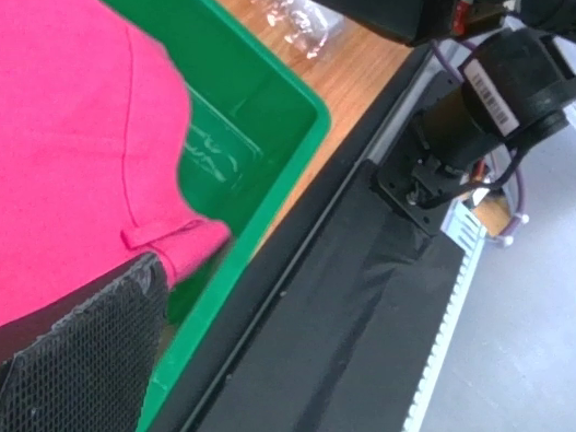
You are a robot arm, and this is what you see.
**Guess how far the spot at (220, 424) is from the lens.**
The spot at (220, 424) is at a depth of 39.6 centimetres.

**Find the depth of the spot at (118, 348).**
Seen from the camera, the spot at (118, 348) lies at a depth of 12.6 centimetres.

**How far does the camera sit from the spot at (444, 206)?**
The estimated depth of the spot at (444, 206) from the camera is 58.0 centimetres.

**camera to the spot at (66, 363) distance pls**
Along the camera's viewing axis, the spot at (66, 363) is 10.6 centimetres out.

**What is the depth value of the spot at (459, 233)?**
In this image, the depth of the spot at (459, 233) is roughly 59.0 centimetres.

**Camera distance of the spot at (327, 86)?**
Relative to the camera, the spot at (327, 86) sits at a depth of 57.9 centimetres.

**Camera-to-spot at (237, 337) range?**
Relative to the camera, the spot at (237, 337) sits at a depth of 43.0 centimetres.

